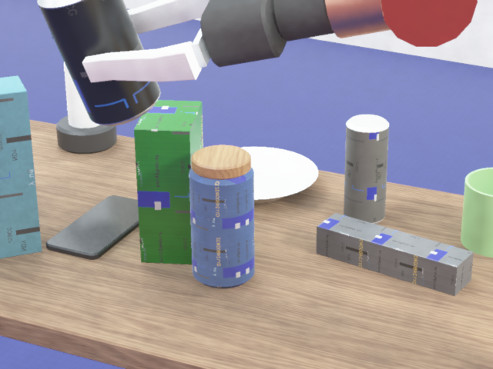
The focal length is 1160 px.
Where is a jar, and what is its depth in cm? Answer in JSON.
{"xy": [222, 216], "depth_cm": 128.1}
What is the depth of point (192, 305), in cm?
129.2
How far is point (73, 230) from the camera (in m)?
1.446
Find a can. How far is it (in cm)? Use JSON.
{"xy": [366, 167], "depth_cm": 143.1}
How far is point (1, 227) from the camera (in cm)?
138.1
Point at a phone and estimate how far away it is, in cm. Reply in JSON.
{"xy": [98, 229], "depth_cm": 144.8}
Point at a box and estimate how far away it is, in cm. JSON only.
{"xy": [166, 179], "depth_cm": 133.4}
